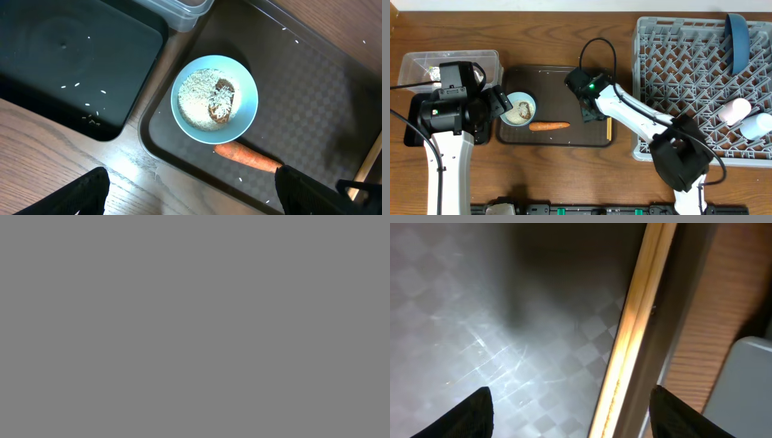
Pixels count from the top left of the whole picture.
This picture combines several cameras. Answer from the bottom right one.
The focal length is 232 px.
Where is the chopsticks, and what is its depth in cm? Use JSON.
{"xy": [637, 323], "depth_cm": 13.1}
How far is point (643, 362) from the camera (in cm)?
14.4
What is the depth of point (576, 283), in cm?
12.5
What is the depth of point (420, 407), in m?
0.135
